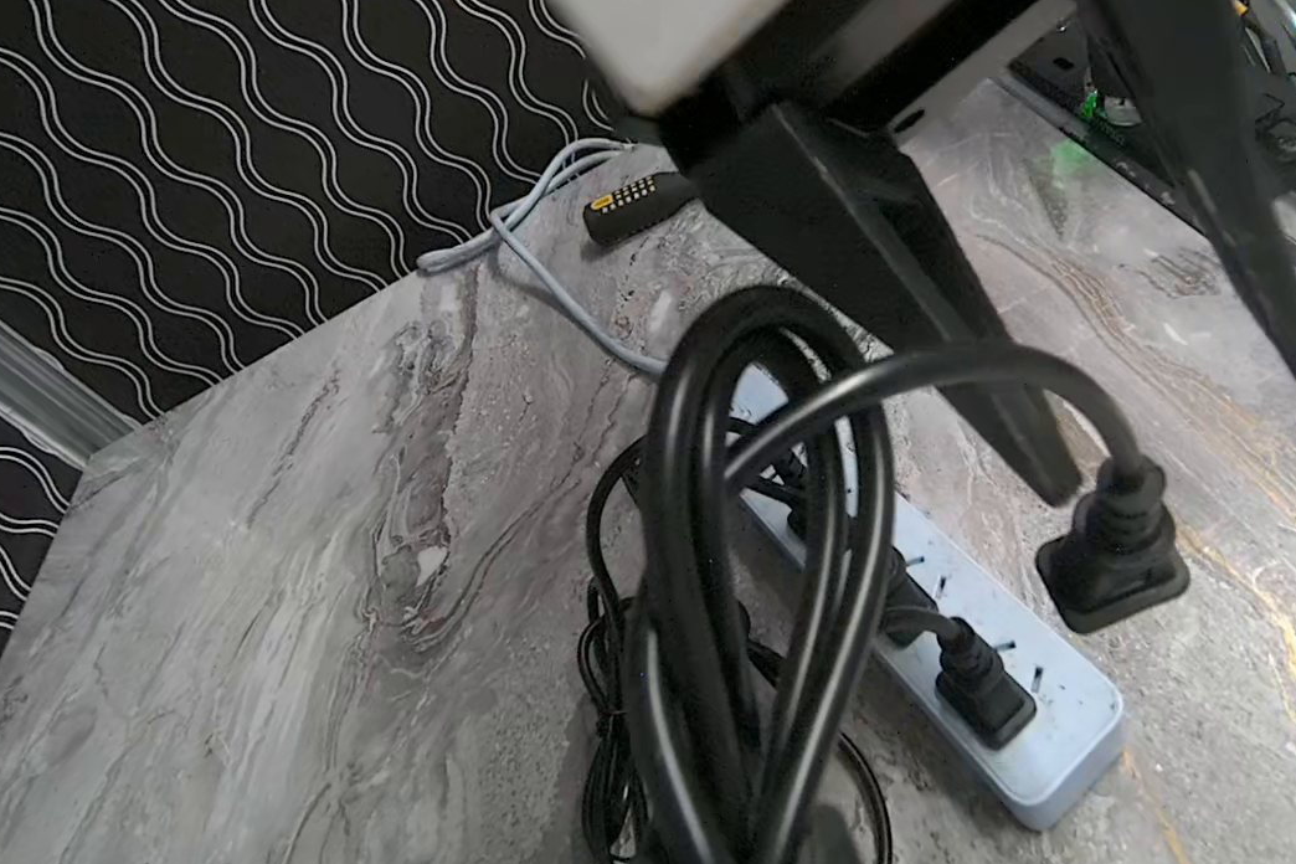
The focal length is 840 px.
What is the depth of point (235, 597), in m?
0.47
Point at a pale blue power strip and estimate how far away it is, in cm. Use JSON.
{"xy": [1055, 757], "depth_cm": 23.5}
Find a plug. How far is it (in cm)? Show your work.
Pixel: (981, 690)
Edge pixels: (938, 643), (1022, 729)
Size in the image = sqrt((1022 - 938)^2 + (729 - 643)^2) = 120 px
Real size ≈ 3.6 cm
Depth = focal length * real size / size in the image = 840 * 3.6 / 120 = 25.2 cm
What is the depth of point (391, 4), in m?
0.59
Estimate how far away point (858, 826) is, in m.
0.27
